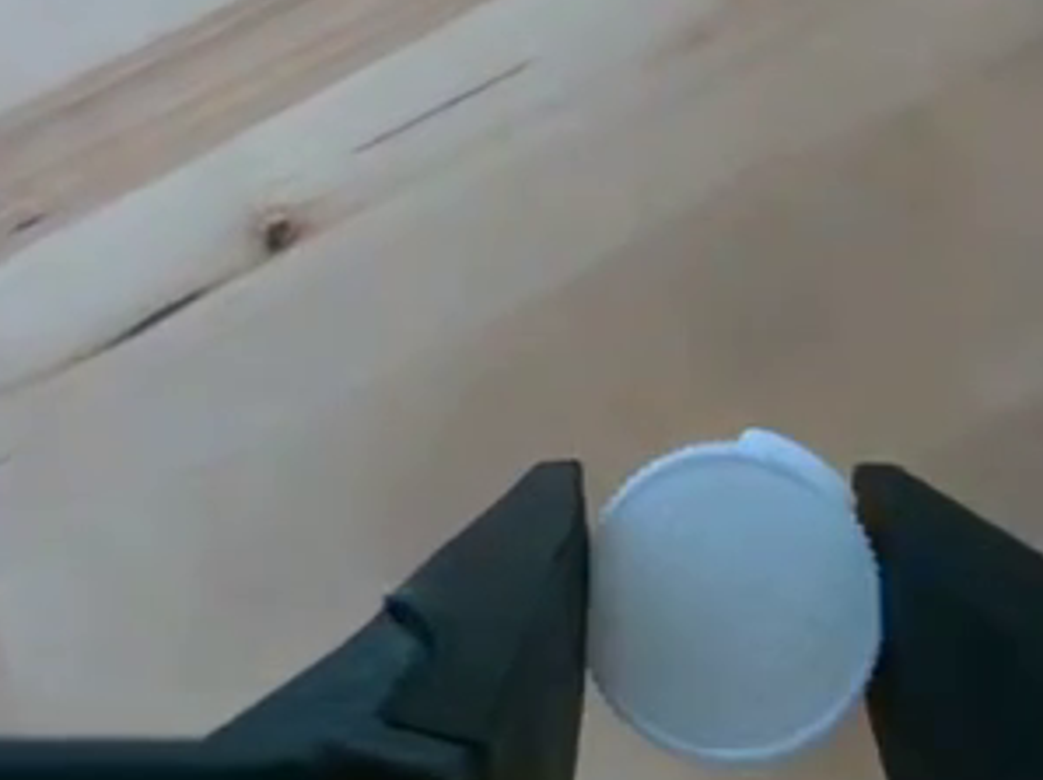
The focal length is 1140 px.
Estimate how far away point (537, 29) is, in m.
0.168
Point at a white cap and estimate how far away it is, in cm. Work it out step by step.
Pixel: (740, 592)
Opposite edges: (735, 442), (735, 764)
Apparent span = 764 − 442 = 322 px
True span ≈ 2.6 cm
Depth = focal length × true span / apparent span = 1140 × 2.6 / 322 = 9.2 cm
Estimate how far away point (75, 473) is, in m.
0.168
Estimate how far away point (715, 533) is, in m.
0.096
